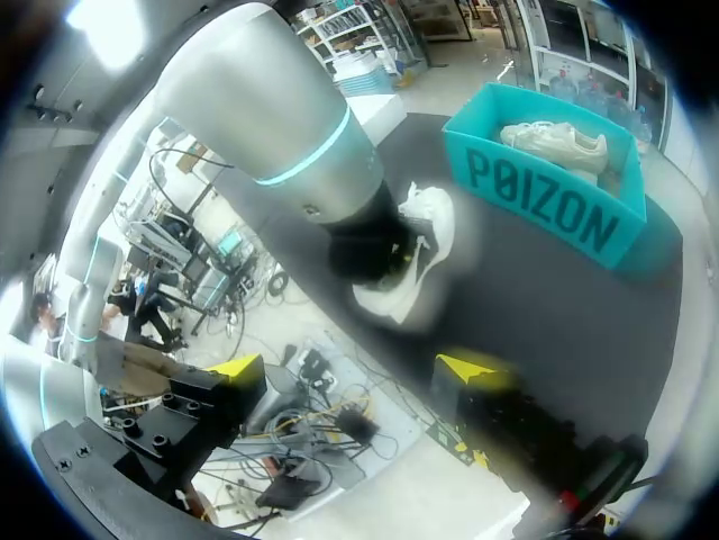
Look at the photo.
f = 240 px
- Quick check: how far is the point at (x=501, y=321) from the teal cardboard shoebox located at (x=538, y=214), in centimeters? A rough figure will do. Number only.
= 21
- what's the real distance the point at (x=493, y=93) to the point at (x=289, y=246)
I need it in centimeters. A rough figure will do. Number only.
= 72
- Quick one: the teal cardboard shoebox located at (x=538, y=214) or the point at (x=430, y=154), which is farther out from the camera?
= point at (x=430, y=154)
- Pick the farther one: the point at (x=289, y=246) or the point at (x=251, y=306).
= point at (x=251, y=306)
